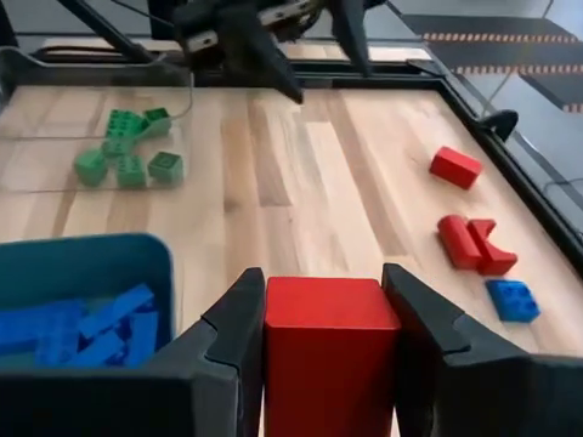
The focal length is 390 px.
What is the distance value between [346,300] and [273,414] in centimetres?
3.0

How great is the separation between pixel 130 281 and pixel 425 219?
354 millimetres

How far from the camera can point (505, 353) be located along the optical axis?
0.062 meters

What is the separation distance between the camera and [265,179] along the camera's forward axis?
52.2cm

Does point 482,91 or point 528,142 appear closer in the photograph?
point 528,142

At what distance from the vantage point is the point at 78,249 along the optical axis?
32.9cm

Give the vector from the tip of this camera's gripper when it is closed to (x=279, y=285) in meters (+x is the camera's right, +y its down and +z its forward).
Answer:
(-0.008, -0.003, -0.014)

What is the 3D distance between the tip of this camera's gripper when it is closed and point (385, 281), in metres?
0.022

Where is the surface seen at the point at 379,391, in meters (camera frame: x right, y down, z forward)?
(0.019, 0.037, 0.084)

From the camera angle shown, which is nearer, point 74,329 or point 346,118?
point 74,329

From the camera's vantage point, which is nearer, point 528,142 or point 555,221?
point 555,221

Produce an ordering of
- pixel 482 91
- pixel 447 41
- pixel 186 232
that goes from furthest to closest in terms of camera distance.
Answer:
pixel 447 41 > pixel 482 91 > pixel 186 232

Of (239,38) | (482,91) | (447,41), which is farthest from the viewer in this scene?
(447,41)

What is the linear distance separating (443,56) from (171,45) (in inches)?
113.21

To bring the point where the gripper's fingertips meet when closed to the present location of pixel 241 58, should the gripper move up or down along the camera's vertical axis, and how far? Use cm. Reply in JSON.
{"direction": "up", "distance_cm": 14.4}

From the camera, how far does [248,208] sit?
0.481 meters

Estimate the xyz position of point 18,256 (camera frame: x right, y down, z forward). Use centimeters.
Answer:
(-23.1, 3.2, 31.9)

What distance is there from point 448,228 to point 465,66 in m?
3.014

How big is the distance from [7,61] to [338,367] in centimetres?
71.4

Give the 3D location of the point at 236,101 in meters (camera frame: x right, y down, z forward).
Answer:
(-0.093, -0.195, 0.651)

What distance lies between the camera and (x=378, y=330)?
83mm

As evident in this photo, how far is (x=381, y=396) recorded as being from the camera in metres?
0.084

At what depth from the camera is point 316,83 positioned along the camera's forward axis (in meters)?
0.711

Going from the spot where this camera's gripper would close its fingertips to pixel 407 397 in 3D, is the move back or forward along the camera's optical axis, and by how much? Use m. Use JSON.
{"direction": "back", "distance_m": 0.034}

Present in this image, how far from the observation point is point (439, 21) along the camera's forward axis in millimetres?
3667

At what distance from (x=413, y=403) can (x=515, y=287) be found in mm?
406

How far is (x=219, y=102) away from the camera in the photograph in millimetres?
646
